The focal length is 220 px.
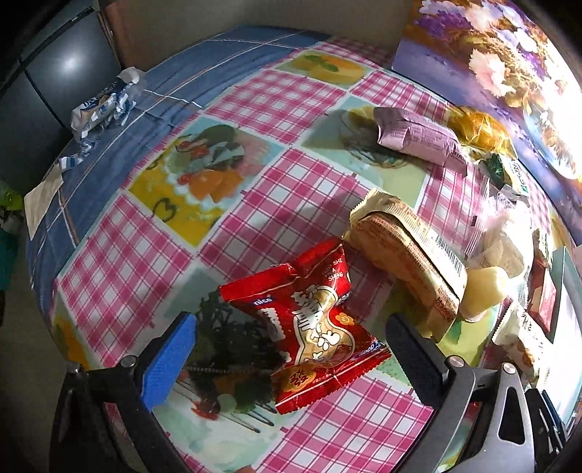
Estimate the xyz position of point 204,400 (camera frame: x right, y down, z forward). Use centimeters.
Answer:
(-5.7, 10.0, 11.7)

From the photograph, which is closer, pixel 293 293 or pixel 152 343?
pixel 152 343

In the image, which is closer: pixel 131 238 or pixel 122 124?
pixel 131 238

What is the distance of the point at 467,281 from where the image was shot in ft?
0.426

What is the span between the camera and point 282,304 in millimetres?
105

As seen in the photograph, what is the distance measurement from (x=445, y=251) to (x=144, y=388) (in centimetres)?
16.7

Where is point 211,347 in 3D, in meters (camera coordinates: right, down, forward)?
(-0.052, 0.064, 0.131)

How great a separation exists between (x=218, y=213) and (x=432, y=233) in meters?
0.153

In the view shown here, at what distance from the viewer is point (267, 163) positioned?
0.179 meters

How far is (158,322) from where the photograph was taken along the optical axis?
0.136 m

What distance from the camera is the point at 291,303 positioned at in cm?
10.4

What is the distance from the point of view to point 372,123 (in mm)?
199

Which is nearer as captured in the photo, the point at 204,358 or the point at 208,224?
the point at 204,358

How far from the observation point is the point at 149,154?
19.2cm

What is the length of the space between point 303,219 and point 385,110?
14.1 cm

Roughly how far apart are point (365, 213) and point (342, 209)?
0.038 m

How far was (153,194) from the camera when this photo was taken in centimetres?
17.3

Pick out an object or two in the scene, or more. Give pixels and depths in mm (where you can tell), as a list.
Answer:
- blue-white wrapper (106, 106)
- red snack packet (309, 328): 96 mm
- beige cracker packet (407, 262): 111 mm
